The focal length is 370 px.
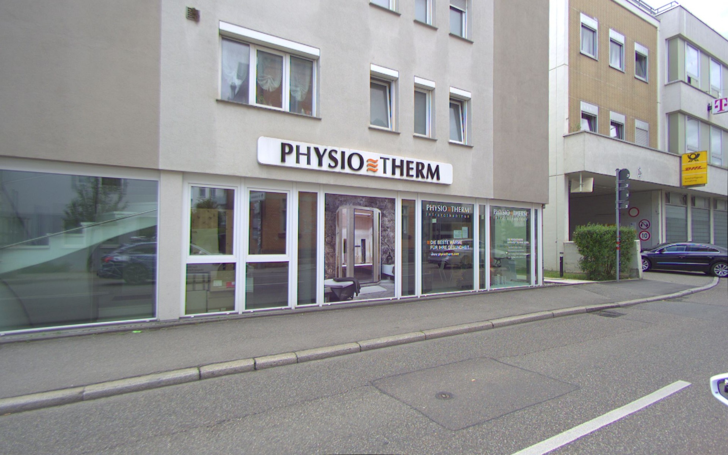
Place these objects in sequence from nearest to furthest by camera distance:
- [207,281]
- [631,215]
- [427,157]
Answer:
[207,281] < [427,157] < [631,215]

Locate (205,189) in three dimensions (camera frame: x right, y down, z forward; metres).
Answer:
(-3.56, -0.86, 8.24)

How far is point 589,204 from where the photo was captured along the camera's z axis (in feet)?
77.7

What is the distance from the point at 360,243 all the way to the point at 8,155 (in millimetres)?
6111

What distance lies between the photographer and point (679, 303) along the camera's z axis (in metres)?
9.12

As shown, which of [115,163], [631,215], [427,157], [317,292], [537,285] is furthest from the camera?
[631,215]

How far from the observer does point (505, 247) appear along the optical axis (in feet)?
36.8

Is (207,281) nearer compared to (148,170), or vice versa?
(148,170)

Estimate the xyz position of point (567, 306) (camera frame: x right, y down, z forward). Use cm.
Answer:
(438, 161, 814)

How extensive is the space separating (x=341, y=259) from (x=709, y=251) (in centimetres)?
1706

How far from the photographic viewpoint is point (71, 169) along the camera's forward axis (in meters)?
5.91

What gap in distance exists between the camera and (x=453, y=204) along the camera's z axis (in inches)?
397

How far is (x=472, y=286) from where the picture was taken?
1041cm

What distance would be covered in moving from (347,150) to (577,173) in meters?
12.2

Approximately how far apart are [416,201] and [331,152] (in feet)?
8.68

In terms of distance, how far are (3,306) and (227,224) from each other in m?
3.69

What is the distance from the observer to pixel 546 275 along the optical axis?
43.4 feet

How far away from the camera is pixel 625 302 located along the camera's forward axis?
9352 mm

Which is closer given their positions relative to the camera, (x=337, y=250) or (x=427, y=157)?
(x=337, y=250)

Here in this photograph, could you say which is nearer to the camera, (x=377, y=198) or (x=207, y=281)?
(x=207, y=281)

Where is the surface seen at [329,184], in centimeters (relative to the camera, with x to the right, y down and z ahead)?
(-82, -96, 822)

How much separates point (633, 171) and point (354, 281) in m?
16.2

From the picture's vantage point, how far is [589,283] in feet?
37.4
